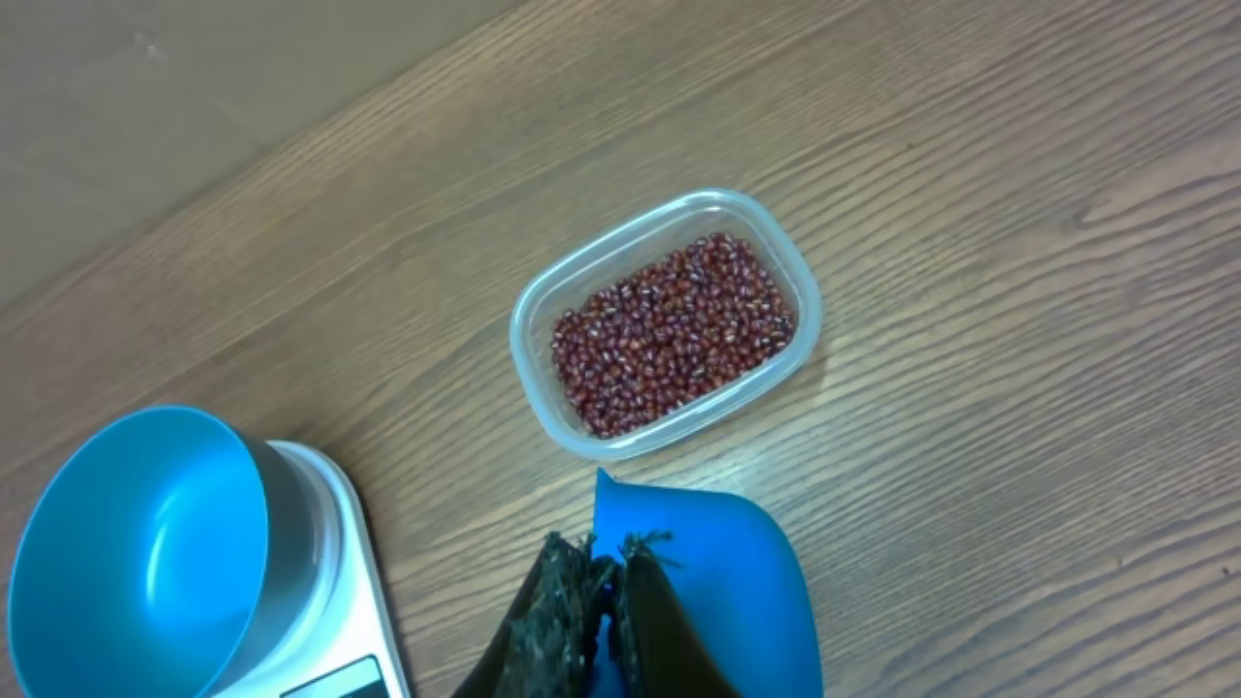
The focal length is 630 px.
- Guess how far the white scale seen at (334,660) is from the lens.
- roughly 0.374 metres
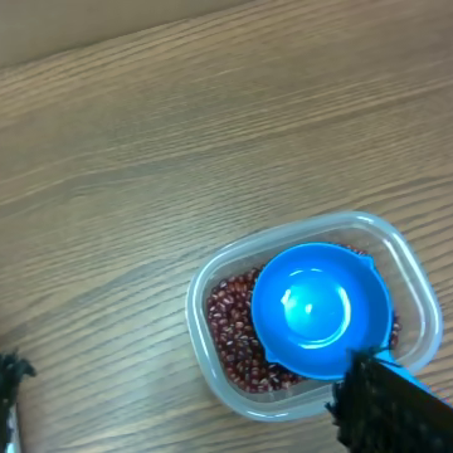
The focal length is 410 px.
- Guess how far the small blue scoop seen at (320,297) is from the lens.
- roughly 0.292 metres
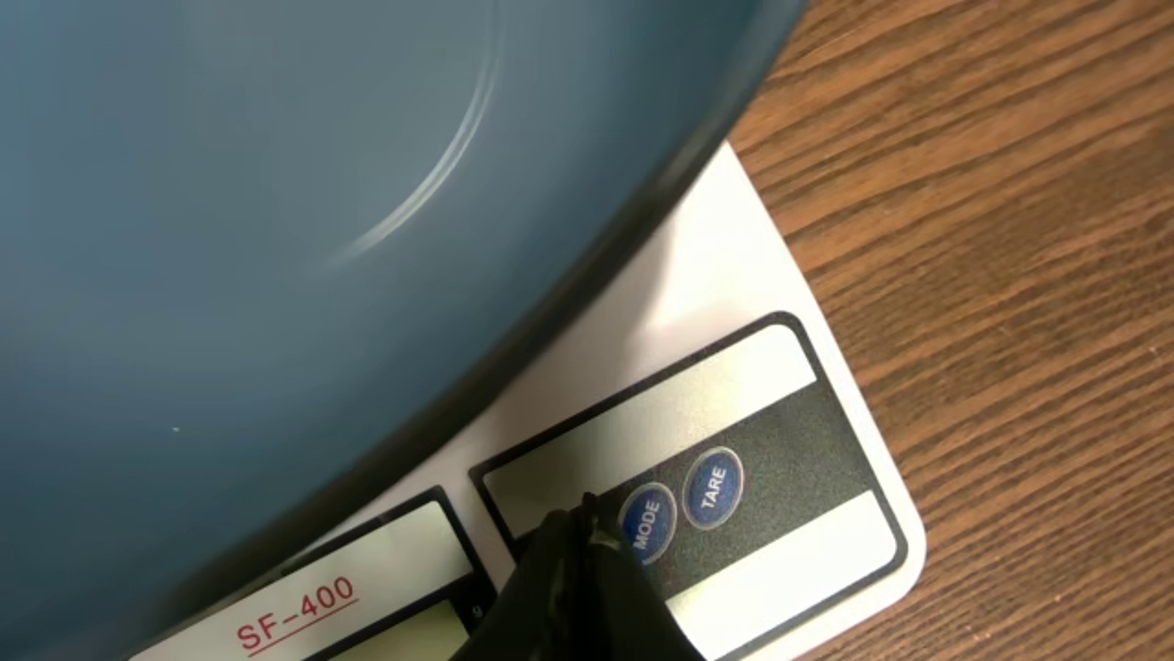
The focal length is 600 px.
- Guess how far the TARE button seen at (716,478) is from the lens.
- roughly 0.113 metres
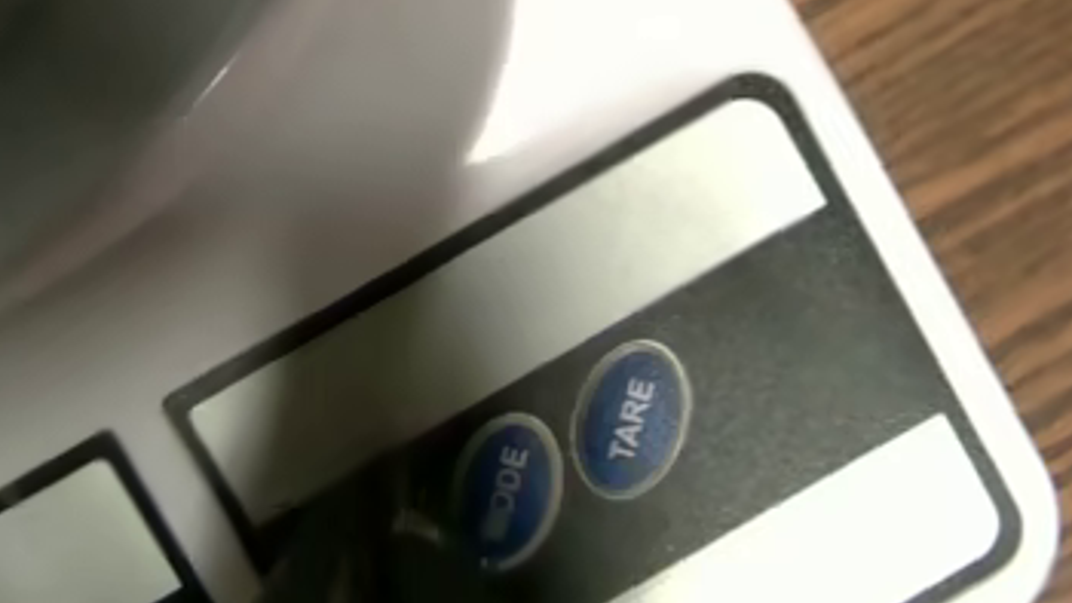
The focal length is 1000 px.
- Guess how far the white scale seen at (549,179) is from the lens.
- roughly 0.098 metres
